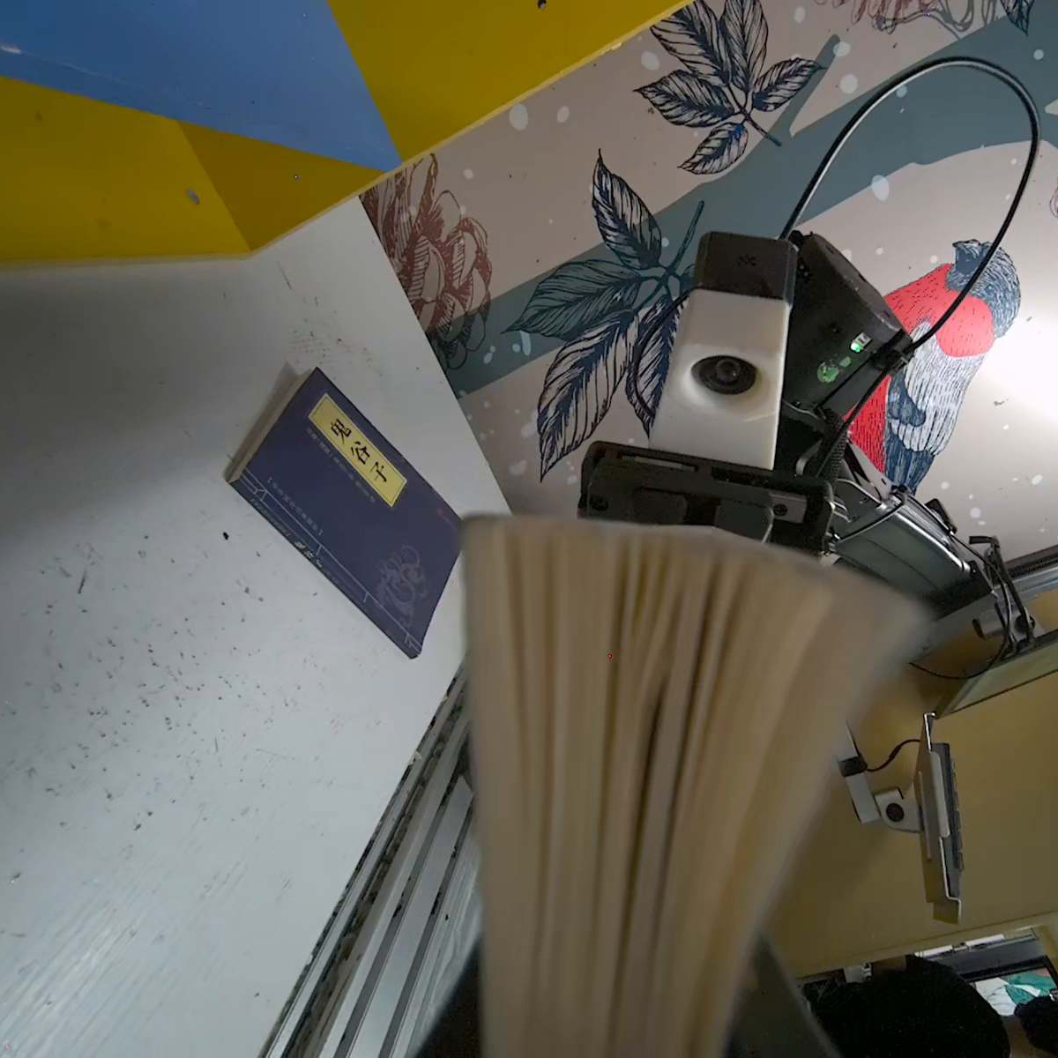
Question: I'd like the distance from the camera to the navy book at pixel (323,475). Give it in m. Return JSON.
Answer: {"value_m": 0.431}

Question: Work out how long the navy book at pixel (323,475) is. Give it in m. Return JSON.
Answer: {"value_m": 0.188}

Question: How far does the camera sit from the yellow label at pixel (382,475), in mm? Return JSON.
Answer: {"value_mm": 487}

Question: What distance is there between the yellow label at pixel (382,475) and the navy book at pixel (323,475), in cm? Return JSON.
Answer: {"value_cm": 6.0}

